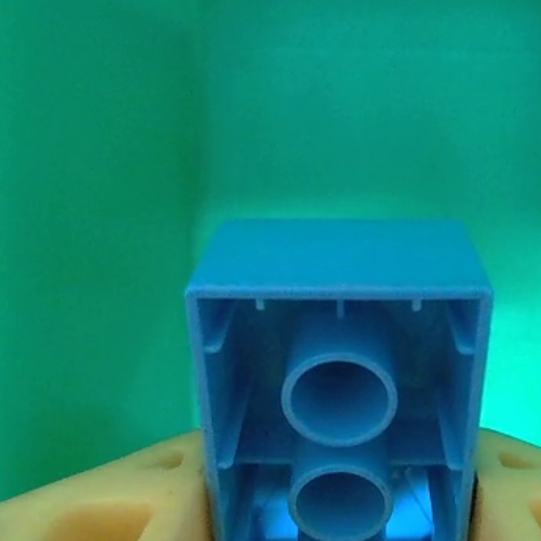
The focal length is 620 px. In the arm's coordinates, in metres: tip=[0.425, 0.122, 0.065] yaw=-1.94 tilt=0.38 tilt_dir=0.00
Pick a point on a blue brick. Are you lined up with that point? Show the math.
Blue brick: at (339, 394)
Spot straight below the gripper: (343, 460)
Offset right in the image ≈ 0.002 m
Offset up in the image ≈ 0.015 m
Image right, in the arm's axes = (cos(yaw), sin(yaw)) = (cos(-1.94), sin(-1.94)) = (-0.361, -0.933)
Image up, in the arm's axes = (-sin(yaw), cos(yaw)) = (0.933, -0.361)
Move = offset right · image right + offset up · image up = 0.002 · (-0.361, -0.933) + 0.015 · (0.933, -0.361) = (0.013, -0.007) m
Goal = tip + move = (0.425, 0.122) + (0.013, -0.007) = (0.438, 0.115) m
Length of the move = √(0.013² + (-0.007)²) = 0.015 m
Lined up (within 0.02 m)? 0.015 < 0.02, so yes
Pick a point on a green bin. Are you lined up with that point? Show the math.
Green bin: at (417, 50)
Spot straight below the gripper: (343, 460)
Offset right in the image ≈ 0.010 m
Offset up in the image ≈ 0.069 m
Image right, in the arm's axes = (cos(yaw), sin(yaw)) = (cos(-1.94), sin(-1.94)) = (-0.361, -0.933)
Image up, in the arm's axes = (-sin(yaw), cos(yaw)) = (0.933, -0.361)
Move = offset right · image right + offset up · image up = 0.010 · (-0.361, -0.933) + 0.069 · (0.933, -0.361) = (0.061, -0.034) m
Goal = tip + move = (0.425, 0.122) + (0.061, -0.034) = (0.486, 0.088) m
Length of the move = √(0.061² + (-0.034)²) = 0.070 m
Lined up (within 0.02 m)? 0.070 ≥ 0.02, so no
